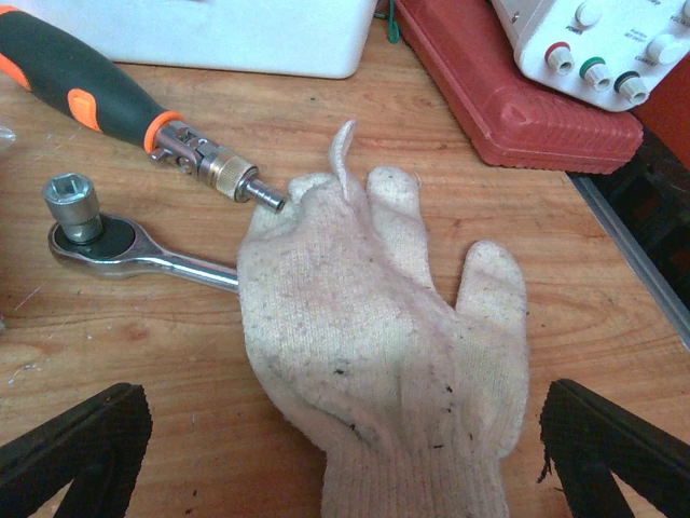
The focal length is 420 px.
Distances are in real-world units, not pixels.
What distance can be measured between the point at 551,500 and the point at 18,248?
23.3 centimetres

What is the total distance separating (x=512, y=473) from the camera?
0.511 ft

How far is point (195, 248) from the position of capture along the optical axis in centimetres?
19.2

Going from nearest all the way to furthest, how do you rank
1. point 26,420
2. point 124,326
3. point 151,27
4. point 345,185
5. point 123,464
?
1. point 123,464
2. point 26,420
3. point 124,326
4. point 345,185
5. point 151,27

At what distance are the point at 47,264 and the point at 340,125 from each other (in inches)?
7.15

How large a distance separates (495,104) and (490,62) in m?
0.043

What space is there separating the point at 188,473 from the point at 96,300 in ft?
0.256

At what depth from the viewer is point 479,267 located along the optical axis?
0.209 meters

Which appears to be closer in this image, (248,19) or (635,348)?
(635,348)

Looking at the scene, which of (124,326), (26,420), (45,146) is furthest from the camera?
(45,146)

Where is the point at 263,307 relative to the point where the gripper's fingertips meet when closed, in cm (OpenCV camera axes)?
(-2.9, -1.5, 5.5)

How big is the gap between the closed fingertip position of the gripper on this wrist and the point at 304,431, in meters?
0.056

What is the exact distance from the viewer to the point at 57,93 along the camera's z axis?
0.209 meters

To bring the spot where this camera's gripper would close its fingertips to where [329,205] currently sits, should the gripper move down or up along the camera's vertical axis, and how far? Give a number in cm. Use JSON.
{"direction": "up", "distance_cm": 5.4}

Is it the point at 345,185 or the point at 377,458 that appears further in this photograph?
the point at 345,185

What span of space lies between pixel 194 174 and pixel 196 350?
3.60 inches

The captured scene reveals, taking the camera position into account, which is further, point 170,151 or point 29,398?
point 170,151

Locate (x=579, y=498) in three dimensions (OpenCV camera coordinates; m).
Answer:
(0.047, 0.047, 0.081)

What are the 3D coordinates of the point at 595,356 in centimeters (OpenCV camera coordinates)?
(12.1, 4.7, 19.7)

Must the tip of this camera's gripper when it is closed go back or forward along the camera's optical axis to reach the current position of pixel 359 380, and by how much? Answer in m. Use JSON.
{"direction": "forward", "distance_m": 0.059}

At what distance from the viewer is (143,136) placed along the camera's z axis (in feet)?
0.676

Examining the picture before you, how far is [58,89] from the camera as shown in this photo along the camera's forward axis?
0.207 meters

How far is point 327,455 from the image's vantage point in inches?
5.46

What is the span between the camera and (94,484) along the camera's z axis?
8.2cm

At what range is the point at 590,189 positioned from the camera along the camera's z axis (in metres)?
0.312

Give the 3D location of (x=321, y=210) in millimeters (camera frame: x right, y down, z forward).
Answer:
(-8, -19, 173)

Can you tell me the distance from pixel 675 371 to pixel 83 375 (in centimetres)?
26.0
